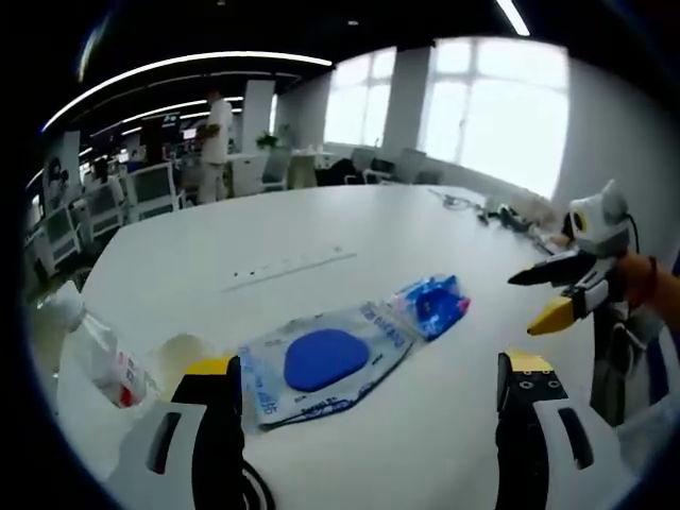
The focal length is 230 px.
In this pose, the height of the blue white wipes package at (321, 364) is two centimetres.
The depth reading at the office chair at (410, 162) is one hundred ninety-five centimetres.
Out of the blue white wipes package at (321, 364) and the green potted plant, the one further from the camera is the green potted plant.
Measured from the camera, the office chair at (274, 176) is two hundred six centimetres away.
